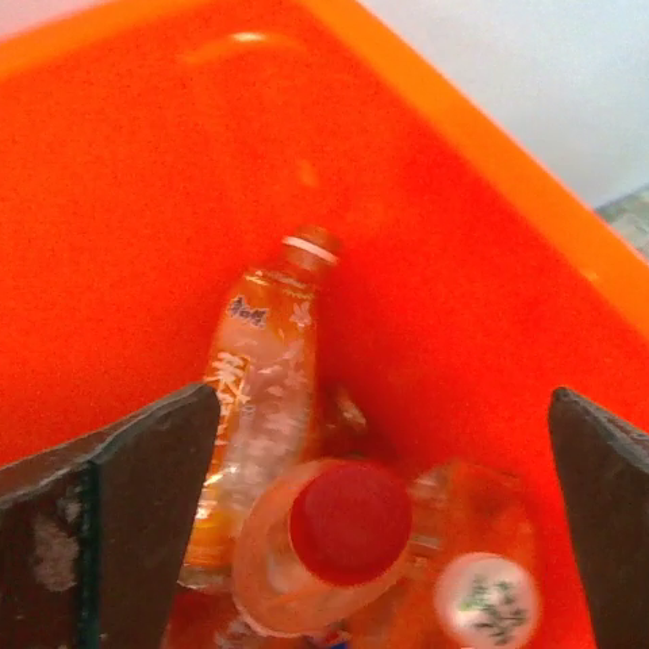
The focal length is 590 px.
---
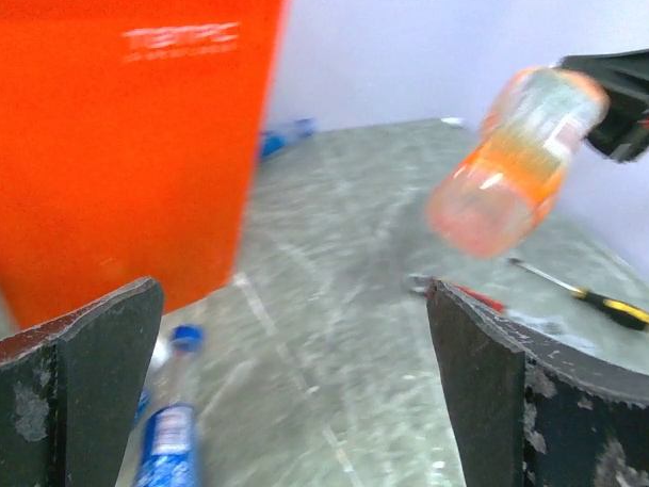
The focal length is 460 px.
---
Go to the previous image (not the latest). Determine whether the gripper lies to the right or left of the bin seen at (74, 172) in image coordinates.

right

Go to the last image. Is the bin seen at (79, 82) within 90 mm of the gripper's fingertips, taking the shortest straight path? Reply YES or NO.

NO

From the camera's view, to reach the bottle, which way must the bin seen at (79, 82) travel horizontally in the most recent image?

right

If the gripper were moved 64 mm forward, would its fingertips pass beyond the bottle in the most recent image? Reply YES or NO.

NO

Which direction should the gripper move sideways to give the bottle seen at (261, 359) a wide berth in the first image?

right

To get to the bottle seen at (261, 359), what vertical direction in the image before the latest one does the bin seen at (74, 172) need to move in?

down

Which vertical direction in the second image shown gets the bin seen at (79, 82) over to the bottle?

down

